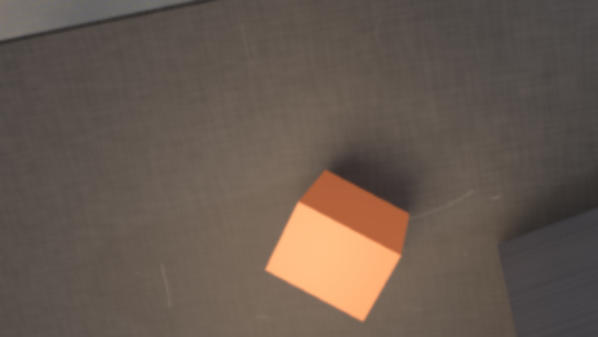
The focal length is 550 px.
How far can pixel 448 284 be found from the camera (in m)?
0.211

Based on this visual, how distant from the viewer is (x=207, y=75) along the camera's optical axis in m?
0.216

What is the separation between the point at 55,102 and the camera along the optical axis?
23.6 cm

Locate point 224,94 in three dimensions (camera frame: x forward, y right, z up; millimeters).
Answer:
(216, -28, 28)

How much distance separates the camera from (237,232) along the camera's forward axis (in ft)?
0.754

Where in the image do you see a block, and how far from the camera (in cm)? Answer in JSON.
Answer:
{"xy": [340, 244], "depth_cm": 17.5}

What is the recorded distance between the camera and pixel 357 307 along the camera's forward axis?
180 mm

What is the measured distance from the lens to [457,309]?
21.3 centimetres

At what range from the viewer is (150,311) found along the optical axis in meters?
0.251

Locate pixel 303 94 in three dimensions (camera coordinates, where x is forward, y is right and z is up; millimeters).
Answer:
(207, 2, 28)

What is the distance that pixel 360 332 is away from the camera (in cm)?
22.7
